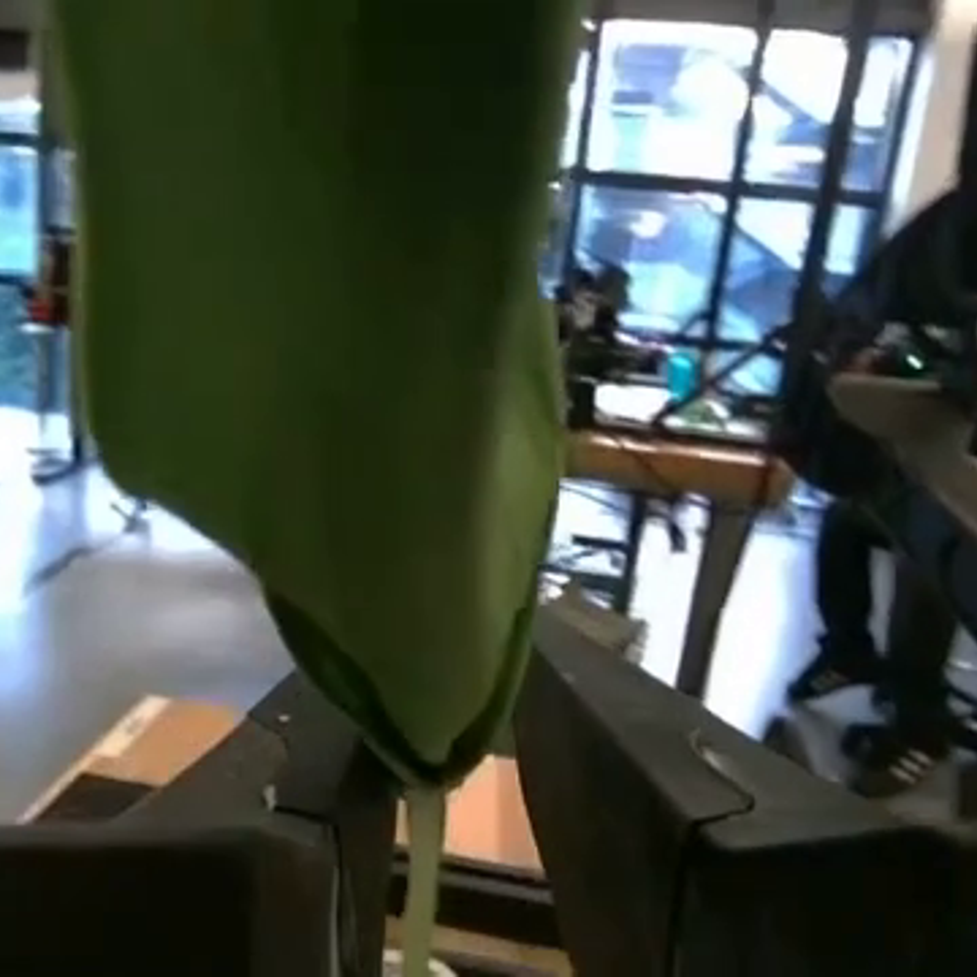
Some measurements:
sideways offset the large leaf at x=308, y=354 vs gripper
Left: 1.4 cm
